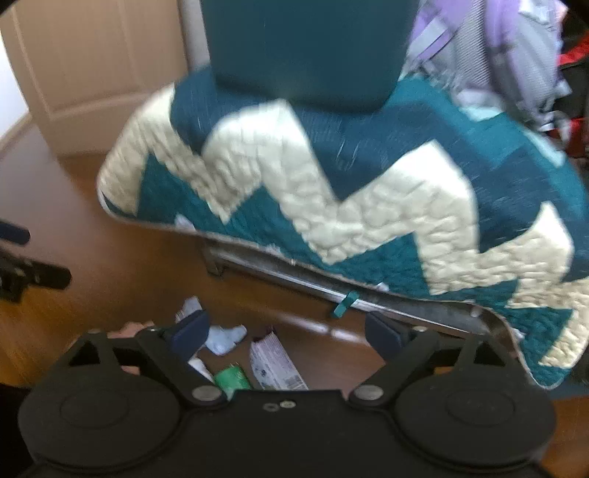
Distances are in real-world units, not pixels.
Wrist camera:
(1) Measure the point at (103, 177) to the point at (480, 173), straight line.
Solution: The distance is about 435 millimeters.
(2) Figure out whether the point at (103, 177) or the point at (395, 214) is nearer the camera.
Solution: The point at (395, 214).
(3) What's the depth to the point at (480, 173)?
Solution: I'd say 197 millimeters.
